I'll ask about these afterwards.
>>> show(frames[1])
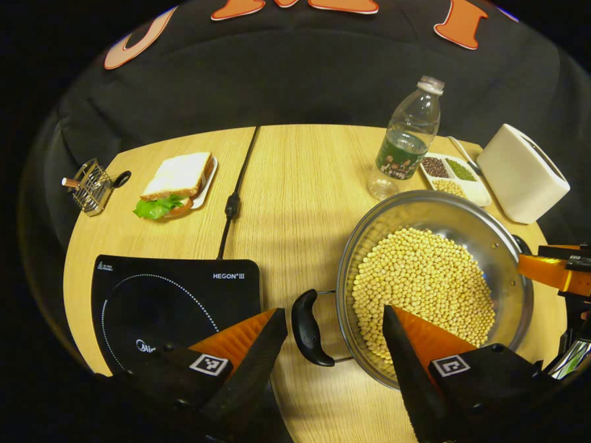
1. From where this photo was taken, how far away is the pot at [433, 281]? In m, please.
0.209 m
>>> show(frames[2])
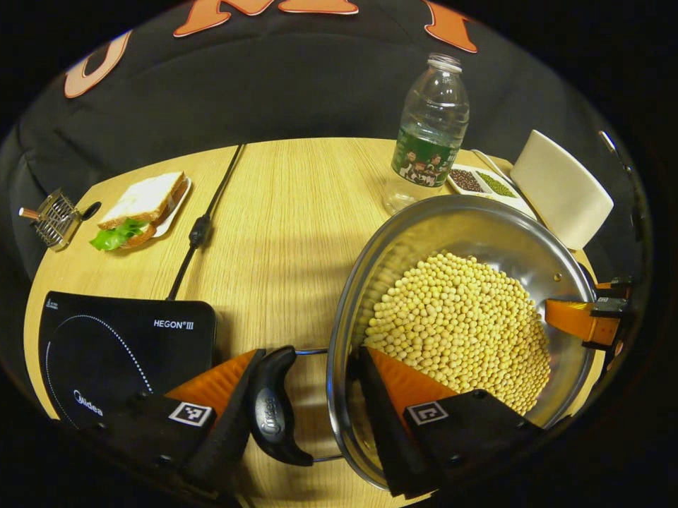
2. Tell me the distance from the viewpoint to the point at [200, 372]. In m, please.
0.096 m
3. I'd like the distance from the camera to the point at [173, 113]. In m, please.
0.285 m
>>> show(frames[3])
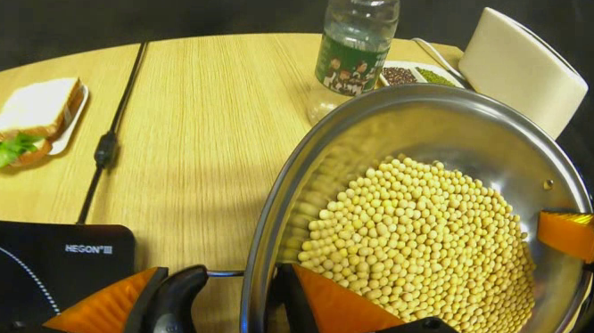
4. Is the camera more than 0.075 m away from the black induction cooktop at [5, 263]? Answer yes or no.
yes
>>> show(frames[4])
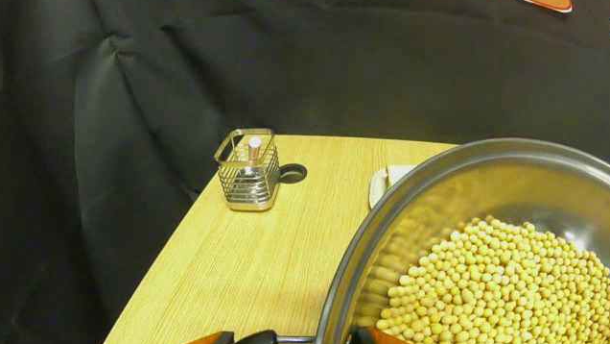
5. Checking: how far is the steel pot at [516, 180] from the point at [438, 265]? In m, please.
0.089 m
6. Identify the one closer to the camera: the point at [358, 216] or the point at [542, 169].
the point at [542, 169]
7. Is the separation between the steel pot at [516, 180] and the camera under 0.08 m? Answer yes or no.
no
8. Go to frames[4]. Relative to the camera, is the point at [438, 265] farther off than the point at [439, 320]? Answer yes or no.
yes
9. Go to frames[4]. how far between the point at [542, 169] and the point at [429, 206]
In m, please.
0.100 m
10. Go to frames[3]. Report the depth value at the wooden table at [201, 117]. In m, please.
0.280 m
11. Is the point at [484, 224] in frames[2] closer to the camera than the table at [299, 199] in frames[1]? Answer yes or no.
yes
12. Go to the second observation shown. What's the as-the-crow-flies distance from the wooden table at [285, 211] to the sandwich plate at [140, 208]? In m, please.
0.176 m
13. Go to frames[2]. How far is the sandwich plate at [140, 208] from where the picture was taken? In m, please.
0.182 m
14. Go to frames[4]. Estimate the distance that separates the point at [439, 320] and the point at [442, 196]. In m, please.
0.085 m
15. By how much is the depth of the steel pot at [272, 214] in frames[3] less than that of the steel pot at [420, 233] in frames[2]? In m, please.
0.040 m
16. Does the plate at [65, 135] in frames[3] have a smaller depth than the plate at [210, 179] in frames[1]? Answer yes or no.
yes
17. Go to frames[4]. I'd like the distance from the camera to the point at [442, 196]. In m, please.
0.176 m
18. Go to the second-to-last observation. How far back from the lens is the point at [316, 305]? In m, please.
0.106 m
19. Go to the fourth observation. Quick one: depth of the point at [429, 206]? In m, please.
0.174 m
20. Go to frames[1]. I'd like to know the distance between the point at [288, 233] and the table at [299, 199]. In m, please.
0.063 m
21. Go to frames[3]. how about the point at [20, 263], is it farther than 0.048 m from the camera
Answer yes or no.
yes
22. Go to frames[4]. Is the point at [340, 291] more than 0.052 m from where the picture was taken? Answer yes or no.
yes
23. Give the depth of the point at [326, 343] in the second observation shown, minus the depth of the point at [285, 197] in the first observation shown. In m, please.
-0.148 m
